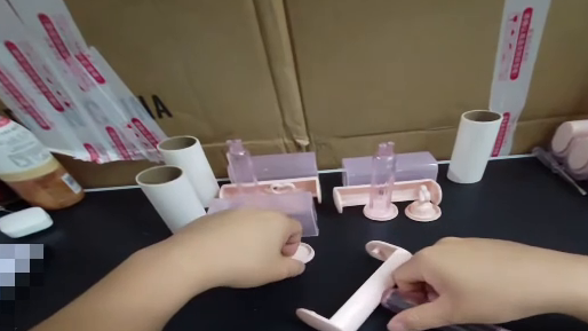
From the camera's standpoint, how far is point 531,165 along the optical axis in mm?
466

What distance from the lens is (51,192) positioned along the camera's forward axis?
475 millimetres

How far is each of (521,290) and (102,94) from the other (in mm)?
475

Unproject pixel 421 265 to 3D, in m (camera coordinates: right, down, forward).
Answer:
(0.090, 0.091, 0.234)

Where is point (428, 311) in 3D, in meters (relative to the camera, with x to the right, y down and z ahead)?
(0.094, 0.130, 0.219)

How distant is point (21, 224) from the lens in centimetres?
44.8

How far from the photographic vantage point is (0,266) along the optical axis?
1.243ft

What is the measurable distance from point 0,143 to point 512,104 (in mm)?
573

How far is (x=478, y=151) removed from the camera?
42.1 centimetres

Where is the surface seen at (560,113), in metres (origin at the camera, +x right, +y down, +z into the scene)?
(0.337, -0.084, 0.474)

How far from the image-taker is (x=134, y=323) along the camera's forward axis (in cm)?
20.2

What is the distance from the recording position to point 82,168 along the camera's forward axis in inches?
21.26

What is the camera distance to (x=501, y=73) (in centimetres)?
45.0

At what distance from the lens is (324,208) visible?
0.42m
